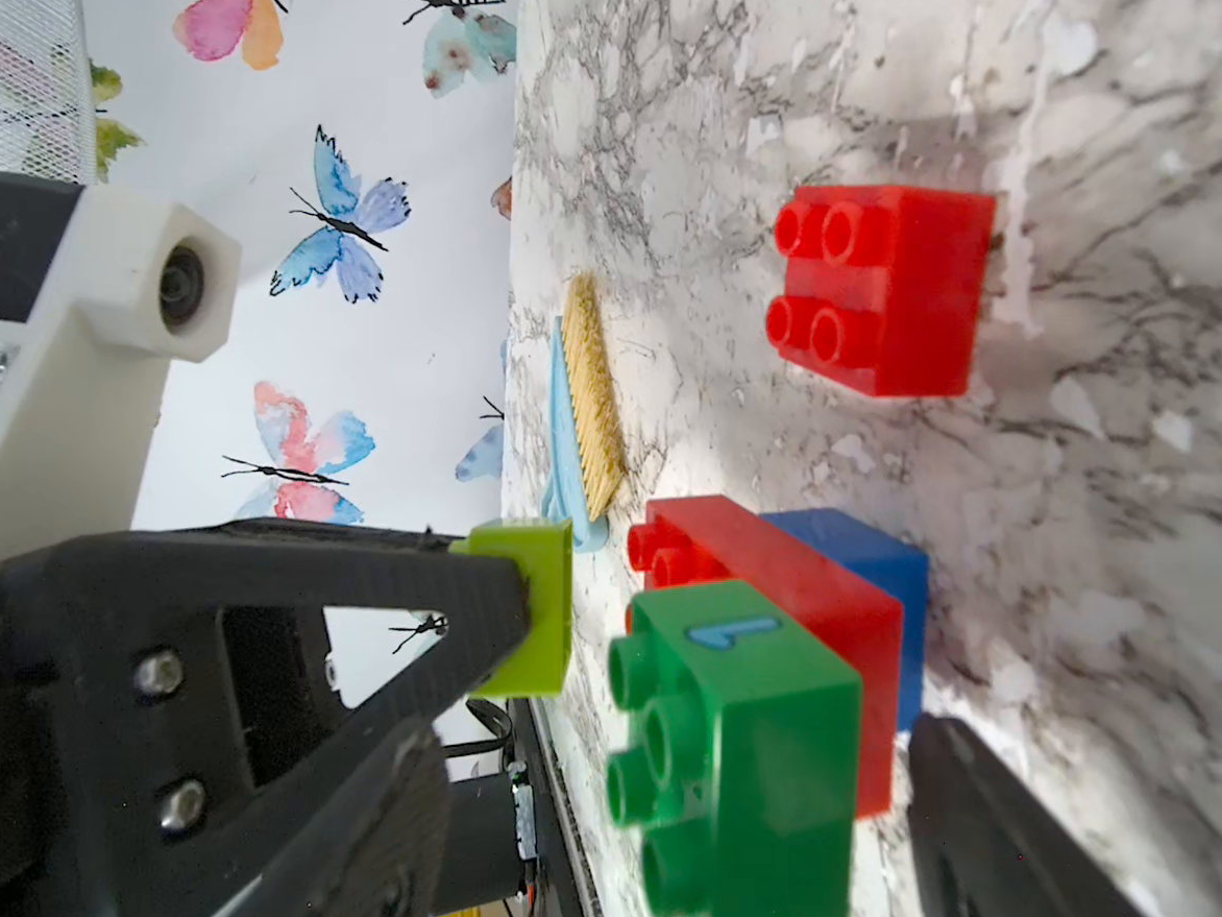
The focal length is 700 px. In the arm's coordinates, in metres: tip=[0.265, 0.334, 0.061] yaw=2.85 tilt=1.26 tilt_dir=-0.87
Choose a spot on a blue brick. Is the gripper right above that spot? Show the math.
Blue brick: pixel (832, 532)
Going straight down, the gripper lands at: (664, 765)
Error right in the picture ≈ -0.028 m (as if seen from straight overhead; perspective puts the point's pixel right of the landing spot)
Error up in the picture ≈ 0.023 m
Picture right, in the arm's axes = (cos(yaw), sin(yaw)) = (cos(2.85), sin(2.85)) = (-0.958, 0.287)
Picture up, in the arm's axes = (-sin(yaw), cos(yaw)) = (-0.287, -0.958)
Move = error right × picture right + error up × picture up = -0.028 × (-0.958, 0.287) + 0.023 × (-0.287, -0.958) = (0.020, -0.030) m
Goal = tip + move = (0.265, 0.334) + (0.020, -0.030) = (0.285, 0.304) m
Distance to move = √(0.020² + (-0.030)²) = 0.036 m
Lined up (within 0.02 m)? 0.036 ≥ 0.02, so no
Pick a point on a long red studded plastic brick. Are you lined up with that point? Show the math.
Long red studded plastic brick: pixel (700, 540)
Going straight down, the gripper lands at: (664, 765)
Error right in the picture ≈ -0.030 m (as if seen from straight overhead; perspective puts the point's pixel right of the landing spot)
Error up in the picture ≈ 0.022 m
Picture right, in the arm's axes = (cos(yaw), sin(yaw)) = (cos(2.85), sin(2.85)) = (-0.958, 0.287)
Picture up, in the arm's axes = (-sin(yaw), cos(yaw)) = (-0.287, -0.958)
Move = error right × picture right + error up × picture up = -0.030 × (-0.958, 0.287) + 0.022 × (-0.287, -0.958) = (0.022, -0.030) m
Goal = tip + move = (0.265, 0.334) + (0.022, -0.030) = (0.287, 0.304) m
Distance to move = √(0.022² + (-0.030)²) = 0.037 m
Lined up (within 0.02 m)? 0.037 ≥ 0.02, so no
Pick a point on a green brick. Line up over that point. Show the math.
Green brick: pixel (734, 771)
Going straight down, the gripper lands at: (664, 765)
Error right in the picture ≈ 0.016 m
Error up in the picture ≈ 0.005 m
Picture right, in the arm's axes = (cos(yaw), sin(yaw)) = (cos(2.85), sin(2.85)) = (-0.958, 0.287)
Picture up, in the arm's axes = (-sin(yaw), cos(yaw)) = (-0.287, -0.958)
Move = error right × picture right + error up × picture up = 0.016 × (-0.958, 0.287) + 0.005 × (-0.287, -0.958) = (-0.017, 0.000) m
Goal = tip + move = (0.265, 0.334) + (-0.017, 0.000) = (0.248, 0.334) m
Distance to move = √((-0.017)² + 0.000²) = 0.017 m
Lined up to begin with (within 0.02 m)? 0.017 < 0.02, so yes
